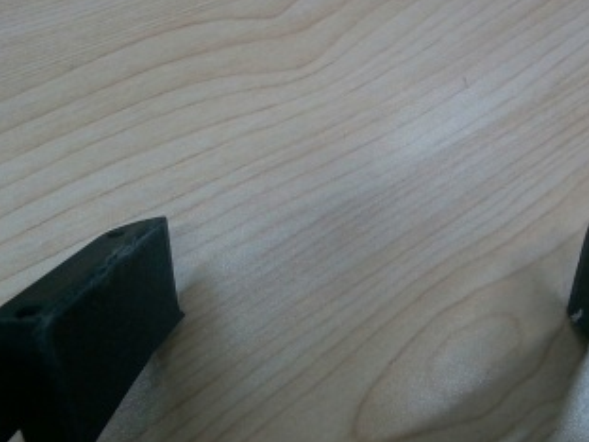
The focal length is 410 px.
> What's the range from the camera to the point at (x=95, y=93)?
approx. 13.0 cm
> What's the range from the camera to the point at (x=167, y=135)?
approx. 12.1 cm
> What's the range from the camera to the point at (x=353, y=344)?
approx. 9.2 cm
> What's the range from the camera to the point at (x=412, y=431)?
approx. 8.3 cm
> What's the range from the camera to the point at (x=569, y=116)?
approx. 11.3 cm
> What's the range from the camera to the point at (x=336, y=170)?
approx. 11.1 cm
